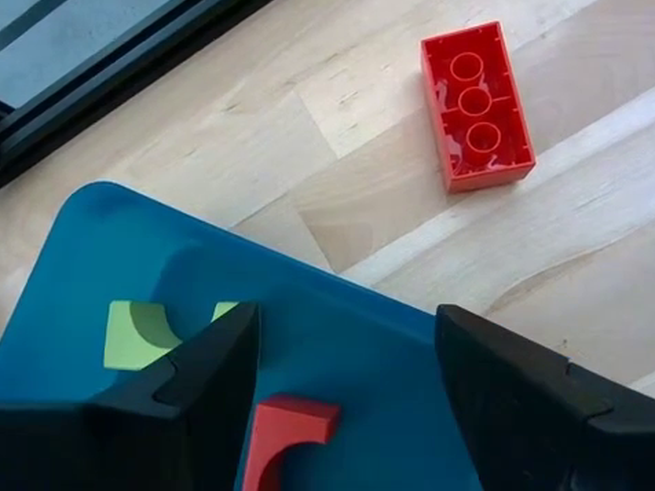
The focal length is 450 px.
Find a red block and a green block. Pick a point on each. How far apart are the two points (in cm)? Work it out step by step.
Red block: at (482, 139), depth ≈ 18.2 cm
Green block: at (141, 339), depth ≈ 18.4 cm
Gap across the image ≈ 16.3 cm
Depth gap = 18.4 − 18.2 = 0.2 cm
Total distance = √(gap across the image² + depth gap²) = √(16.3² + 0.2²) = 16.3 cm
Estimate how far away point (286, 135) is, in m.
0.223
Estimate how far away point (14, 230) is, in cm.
25.3
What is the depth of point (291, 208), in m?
0.215
